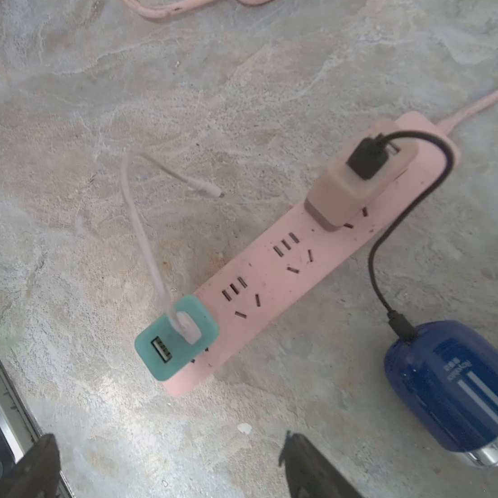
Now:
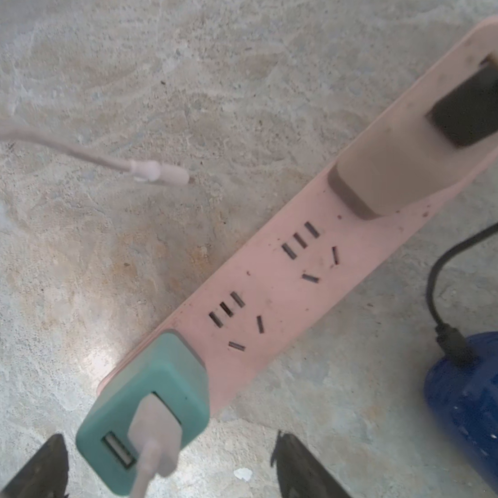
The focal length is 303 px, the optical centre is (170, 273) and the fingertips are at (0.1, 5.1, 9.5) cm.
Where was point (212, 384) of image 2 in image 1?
[222, 339]
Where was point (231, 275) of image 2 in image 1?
[238, 265]
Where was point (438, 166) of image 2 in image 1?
[355, 191]
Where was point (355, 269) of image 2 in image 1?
[324, 265]
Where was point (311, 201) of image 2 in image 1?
[294, 219]
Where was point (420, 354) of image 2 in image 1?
[383, 339]
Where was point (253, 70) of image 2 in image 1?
[259, 138]
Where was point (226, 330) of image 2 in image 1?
[233, 303]
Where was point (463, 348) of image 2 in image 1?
[409, 330]
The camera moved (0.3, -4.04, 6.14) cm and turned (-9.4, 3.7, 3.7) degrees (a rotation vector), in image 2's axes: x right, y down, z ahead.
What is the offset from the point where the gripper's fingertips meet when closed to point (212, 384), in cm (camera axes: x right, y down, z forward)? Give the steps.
Match in image 1: (222, 339)
Lens distortion: small
Without the rotation = (222, 339) rotated by (9.4, -3.7, -3.7) degrees = (204, 285)
Shift in y = 285 - 384 = -99 px
Pixels from centre = 285 - 273 = 12 px
Depth = (focal length × move down - pixels from centre × move ahead) / shift = (303 × (-4.04) - 12 × 6.14) / (-99) = (-1224.12 - 73.68) / (-99) = -1297.8 / (-99) = 13.1 cm
Right of the camera ≈ 1.8 cm
Down from the camera ≈ 4.4 cm
From the fingertips = (right, down, depth) - fingertips = (1.8, 4.4, 13.1) - (0.1, 5.1, 9.5) = (1.7, -0.7, 3.6) cm
Between the fingers? no
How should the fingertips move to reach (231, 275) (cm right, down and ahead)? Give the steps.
Match in image 1: (238, 265)
Lens distortion: small
Without the rotation = (238, 265) rotated by (9.4, -3.7, -3.7) degrees = (217, 211)
Shift in y = 211 - 275 = -64 px
Pixels from centre = 211 - 273 = -62 px
Depth = (focal length × move down - pixels from centre × move ahead) / shift = (303 × (-4.04) - (-62) × 6.14) / (-64) = (-1224.12 - (-380.68)) / (-64) = -843.44 / (-64) = 13.2 cm
Right of the camera = (x - centre x) × depth / focal length = (231 - 170) × 13.2 / 303 = 2.7 cm
Down from the camera = (y - centre y) × depth / focal length = (275 - 273) × 13.2 / 303 = 0.1 cm
From the fingertips = (right, down, depth) - fingertips = (2.7, 0.1, 13.2) - (0.1, 5.1, 9.5) = (2.6, -5.0, 3.7) cm
Between the fingers? no
